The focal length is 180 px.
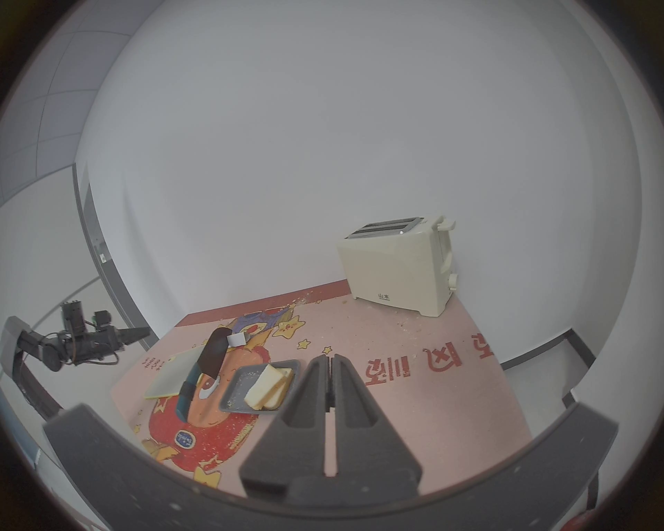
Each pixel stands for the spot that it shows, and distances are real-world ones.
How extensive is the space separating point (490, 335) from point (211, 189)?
4.049 feet

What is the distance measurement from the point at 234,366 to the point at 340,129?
0.65 meters

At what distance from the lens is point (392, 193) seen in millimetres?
449

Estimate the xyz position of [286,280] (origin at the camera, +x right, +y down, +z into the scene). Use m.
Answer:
(-0.158, 0.053, 0.623)

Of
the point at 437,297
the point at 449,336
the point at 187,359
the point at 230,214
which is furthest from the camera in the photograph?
the point at 230,214

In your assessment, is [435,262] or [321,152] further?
[321,152]

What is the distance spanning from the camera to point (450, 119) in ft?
1.09

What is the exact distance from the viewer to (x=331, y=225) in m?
0.52

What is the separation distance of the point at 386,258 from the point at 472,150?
41.5 cm

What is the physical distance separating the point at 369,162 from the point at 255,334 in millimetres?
562

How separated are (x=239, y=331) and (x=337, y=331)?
0.33 m

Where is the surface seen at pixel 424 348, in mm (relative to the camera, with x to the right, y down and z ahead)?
(148, 131, 249)

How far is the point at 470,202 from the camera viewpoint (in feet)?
1.34

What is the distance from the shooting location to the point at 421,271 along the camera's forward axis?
0.28 metres

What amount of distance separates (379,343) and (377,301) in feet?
0.36

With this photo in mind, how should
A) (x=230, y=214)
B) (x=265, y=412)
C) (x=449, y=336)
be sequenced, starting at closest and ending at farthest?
(x=265, y=412) < (x=449, y=336) < (x=230, y=214)

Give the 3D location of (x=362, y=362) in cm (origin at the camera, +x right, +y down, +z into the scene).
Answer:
(5.2, 16.1, 27.2)

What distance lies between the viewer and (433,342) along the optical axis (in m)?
0.25

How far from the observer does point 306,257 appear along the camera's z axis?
1.876 feet

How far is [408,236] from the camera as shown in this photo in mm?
271

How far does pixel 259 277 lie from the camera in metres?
0.64

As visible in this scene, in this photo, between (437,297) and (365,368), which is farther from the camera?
(437,297)

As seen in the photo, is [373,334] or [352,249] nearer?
[373,334]
